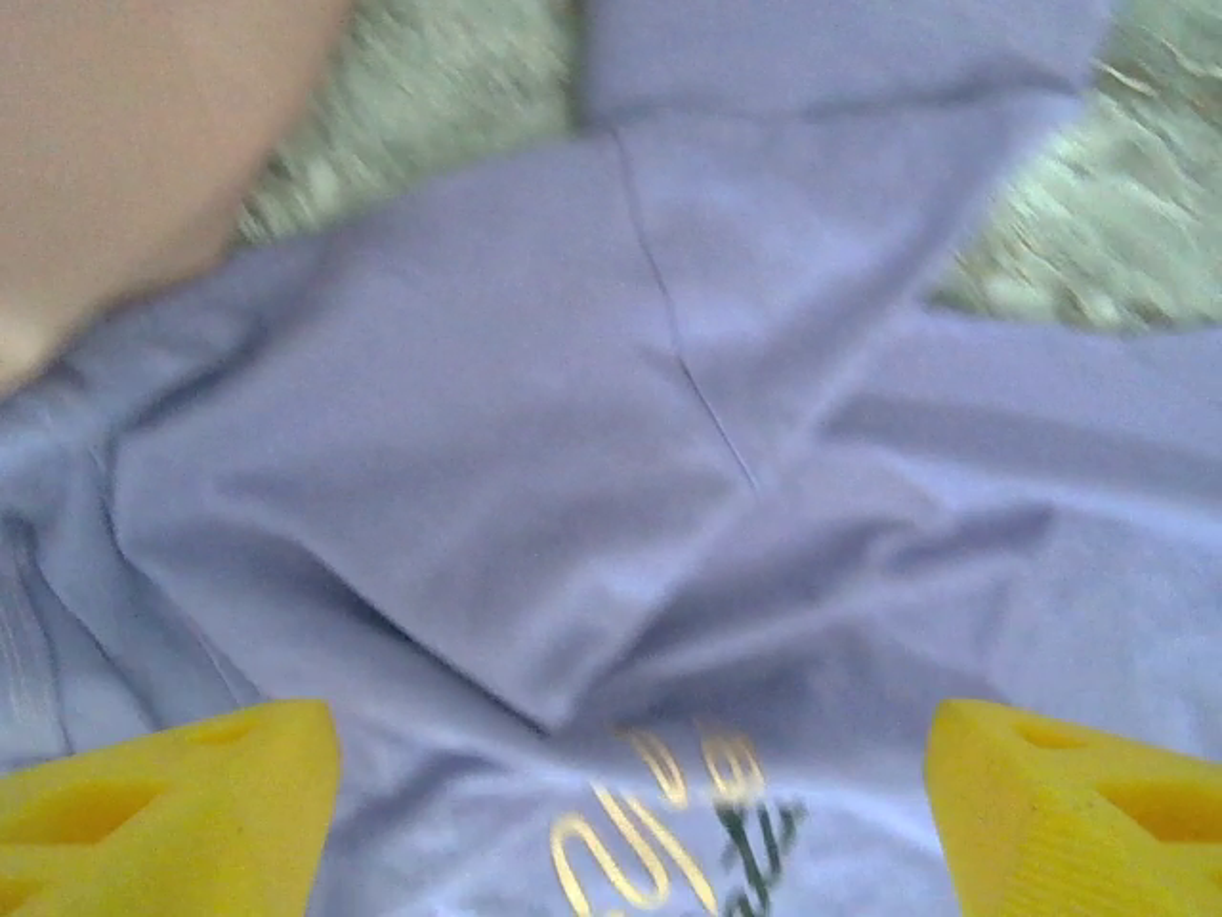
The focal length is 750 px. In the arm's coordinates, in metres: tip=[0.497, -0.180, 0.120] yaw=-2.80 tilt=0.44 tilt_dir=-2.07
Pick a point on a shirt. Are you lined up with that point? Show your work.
Shirt: at (478, 423)
Where the gripper would land: (496, 536)
Error right in the image ≈ -0.004 m
Error up in the image ≈ 0.029 m
Image right, in the arm's axes = (cos(yaw), sin(yaw)) = (cos(-2.80), sin(-2.80)) = (-0.942, -0.335)
Image up, in the arm's axes = (-sin(yaw), cos(yaw)) = (0.335, -0.942)
Move = error right * image right + error up * image up = -0.004 * (-0.942, -0.335) + 0.029 * (0.335, -0.942) = (0.013, -0.026) m
New position = tip + move = (0.497, -0.180) + (0.013, -0.026) = (0.510, -0.206) m
Distance to move = sqrt(0.013^2 + (-0.026)^2) = 0.029 m
Lined up (within 0.02 m)? 0.029 >= 0.02, so no
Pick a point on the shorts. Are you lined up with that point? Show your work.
Shorts: at (134, 134)
Where the gripper would land: (496, 536)
Error right in the image ≈ -0.067 m
Error up in the image ≈ 0.086 m
Image right, in the arm's axes = (cos(yaw), sin(yaw)) = (cos(-2.80), sin(-2.80)) = (-0.942, -0.335)
Image up, in the arm's axes = (-sin(yaw), cos(yaw)) = (0.335, -0.942)
Move = error right * image right + error up * image up = -0.067 * (-0.942, -0.335) + 0.086 * (0.335, -0.942) = (0.092, -0.059) m
New position = tip + move = (0.497, -0.180) + (0.092, -0.059) = (0.589, -0.239) m
Distance to move = sqrt(0.092^2 + (-0.059)^2) = 0.109 m
Lined up (within 0.02 m)? 0.109 >= 0.02, so no
